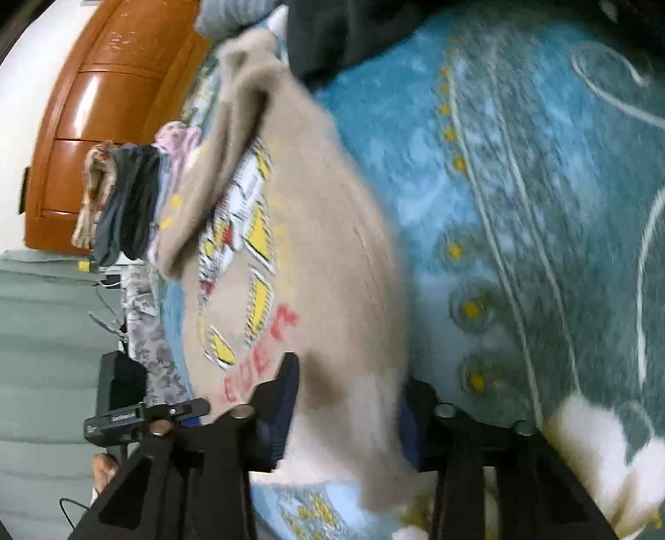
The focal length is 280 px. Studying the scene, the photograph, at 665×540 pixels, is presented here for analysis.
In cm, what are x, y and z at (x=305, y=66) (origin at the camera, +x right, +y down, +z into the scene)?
(-2.1, -15.1, 16.1)

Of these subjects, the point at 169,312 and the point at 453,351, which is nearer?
the point at 453,351

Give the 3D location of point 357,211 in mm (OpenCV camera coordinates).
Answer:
(12, -29, 133)

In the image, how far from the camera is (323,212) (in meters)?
0.148

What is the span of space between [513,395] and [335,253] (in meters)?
0.104

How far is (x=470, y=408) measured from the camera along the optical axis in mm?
90

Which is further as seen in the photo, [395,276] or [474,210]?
[395,276]

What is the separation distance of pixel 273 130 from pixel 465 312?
0.191m

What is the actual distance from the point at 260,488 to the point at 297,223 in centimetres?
25.9

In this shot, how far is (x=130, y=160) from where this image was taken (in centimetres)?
39.4

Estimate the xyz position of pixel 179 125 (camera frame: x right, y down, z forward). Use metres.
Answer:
(-0.318, -0.308, 0.448)

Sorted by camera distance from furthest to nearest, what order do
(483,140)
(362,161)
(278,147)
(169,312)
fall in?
(169,312) → (278,147) → (362,161) → (483,140)

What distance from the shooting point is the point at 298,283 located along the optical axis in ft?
0.516

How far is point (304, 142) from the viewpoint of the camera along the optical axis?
168 millimetres

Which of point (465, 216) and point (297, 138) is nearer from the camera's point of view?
point (465, 216)

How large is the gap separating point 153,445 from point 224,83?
25.9 centimetres

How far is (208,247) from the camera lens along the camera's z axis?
0.286 metres

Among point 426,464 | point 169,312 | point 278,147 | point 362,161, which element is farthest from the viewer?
point 169,312

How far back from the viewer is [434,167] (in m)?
0.112

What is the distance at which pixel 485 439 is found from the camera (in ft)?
0.202

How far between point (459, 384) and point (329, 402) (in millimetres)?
67

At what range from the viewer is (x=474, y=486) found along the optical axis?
0.137 feet

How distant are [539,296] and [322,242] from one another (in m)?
0.107
